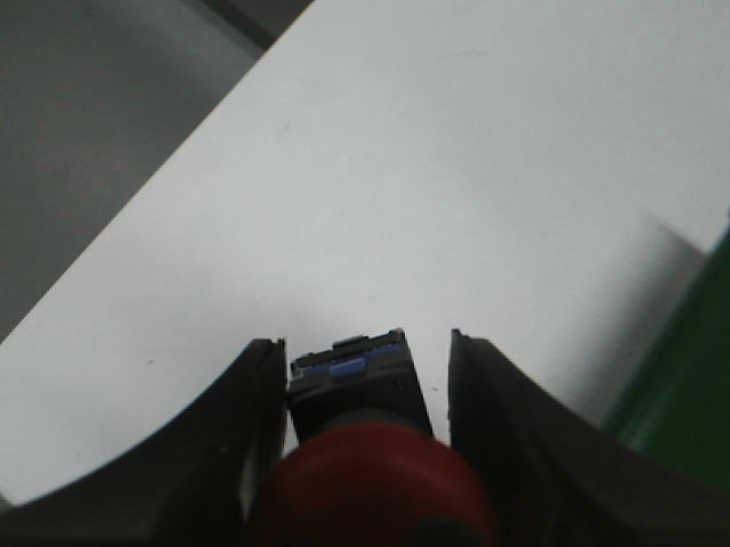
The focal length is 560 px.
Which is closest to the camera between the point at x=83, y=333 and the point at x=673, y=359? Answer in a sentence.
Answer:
The closer one is the point at x=673, y=359.
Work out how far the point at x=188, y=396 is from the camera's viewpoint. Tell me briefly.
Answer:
Looks like 27.4 centimeters.
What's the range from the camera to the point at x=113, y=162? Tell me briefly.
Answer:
Depth: 94.2 centimeters.
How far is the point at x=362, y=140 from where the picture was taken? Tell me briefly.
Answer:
Around 30.3 centimeters.
